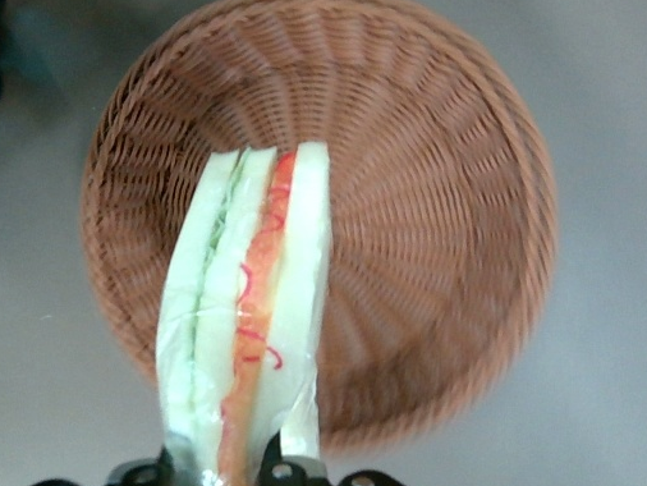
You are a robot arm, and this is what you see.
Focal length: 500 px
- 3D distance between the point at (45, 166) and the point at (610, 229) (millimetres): 405
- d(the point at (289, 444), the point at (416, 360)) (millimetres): 228
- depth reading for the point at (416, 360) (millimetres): 342
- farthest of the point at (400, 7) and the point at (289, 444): point at (400, 7)
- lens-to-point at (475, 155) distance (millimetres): 312
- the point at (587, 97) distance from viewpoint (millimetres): 324
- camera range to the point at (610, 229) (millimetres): 339
